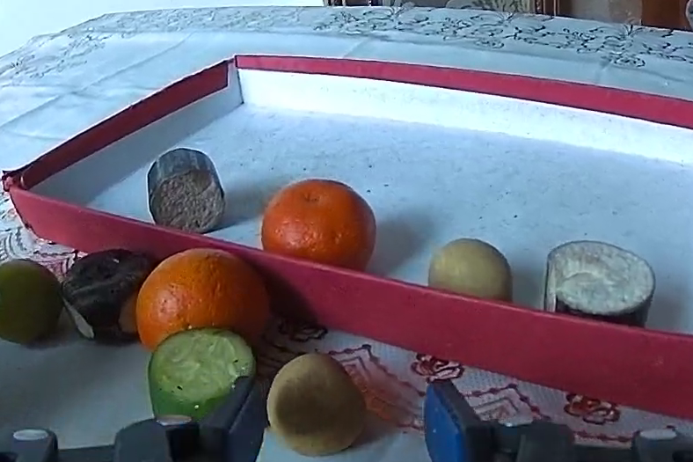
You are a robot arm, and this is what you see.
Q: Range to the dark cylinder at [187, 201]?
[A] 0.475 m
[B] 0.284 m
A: B
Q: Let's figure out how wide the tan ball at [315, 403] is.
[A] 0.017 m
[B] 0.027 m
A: B
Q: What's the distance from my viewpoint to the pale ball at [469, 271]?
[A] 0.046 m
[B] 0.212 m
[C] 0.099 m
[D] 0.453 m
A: B
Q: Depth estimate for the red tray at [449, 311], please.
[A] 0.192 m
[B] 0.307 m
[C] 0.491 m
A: A
